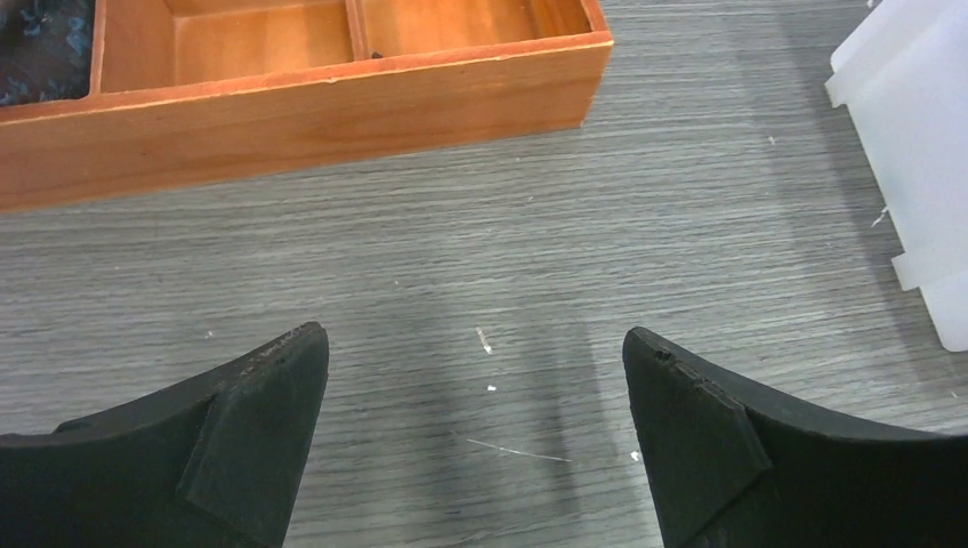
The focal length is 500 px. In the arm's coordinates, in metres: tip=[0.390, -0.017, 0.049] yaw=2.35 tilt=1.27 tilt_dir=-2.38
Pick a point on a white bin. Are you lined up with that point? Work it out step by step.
White bin: pixel (913, 147)
Spot straight below the gripper: (473, 362)
Offset right in the picture ≈ 0.171 m
Offset up in the picture ≈ 0.077 m
Picture right, in the arm's axes = (cos(yaw), sin(yaw)) = (cos(2.35), sin(2.35)) = (-0.703, 0.711)
Picture up, in the arm's axes = (-sin(yaw), cos(yaw)) = (-0.711, -0.703)
Move = offset right × picture right + offset up × picture up = 0.171 × (-0.703, 0.711) + 0.077 × (-0.711, -0.703) = (-0.175, 0.067) m
New position = tip + move = (0.390, -0.017) + (-0.175, 0.067) = (0.215, 0.050) m
Length of the move = √((-0.175)² + 0.067²) = 0.187 m
Lined up (within 0.02 m)? 0.187 ≥ 0.02, so no
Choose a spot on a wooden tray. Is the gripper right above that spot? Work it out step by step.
Wooden tray: pixel (297, 114)
Spot straight below the gripper: (473, 362)
Offset right in the picture ≈ -0.063 m
Offset up in the picture ≈ 0.079 m
Picture right, in the arm's axes = (cos(yaw), sin(yaw)) = (cos(2.35), sin(2.35)) = (-0.703, 0.711)
Picture up, in the arm's axes = (-sin(yaw), cos(yaw)) = (-0.711, -0.703)
Move = offset right × picture right + offset up × picture up = -0.063 × (-0.703, 0.711) + 0.079 × (-0.711, -0.703) = (-0.012, -0.100) m
New position = tip + move = (0.390, -0.017) + (-0.012, -0.100) = (0.378, -0.117) m
Length of the move = √((-0.012)² + (-0.100)²) = 0.101 m
Lined up (within 0.02 m)? 0.101 ≥ 0.02, so no
